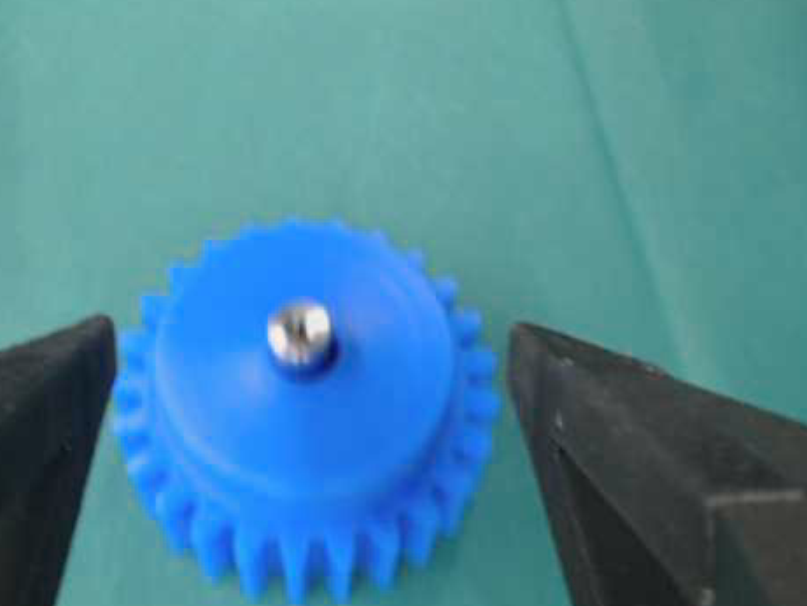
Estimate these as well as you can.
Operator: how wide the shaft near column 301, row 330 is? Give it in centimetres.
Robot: Approx. 1.3 centimeters.
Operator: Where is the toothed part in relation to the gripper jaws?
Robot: It sits between the two gripper jaws.
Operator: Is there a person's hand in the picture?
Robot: No, there isn't.
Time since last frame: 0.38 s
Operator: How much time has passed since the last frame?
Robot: 0.38 s have passed since the last frame.
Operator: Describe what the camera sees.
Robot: A blue gear with a shiny metal piece at its center is in front of a plain green surface. Dark gripper jaws reach in from the left and right sides, with the gear between them. The image is somewhat blurry.
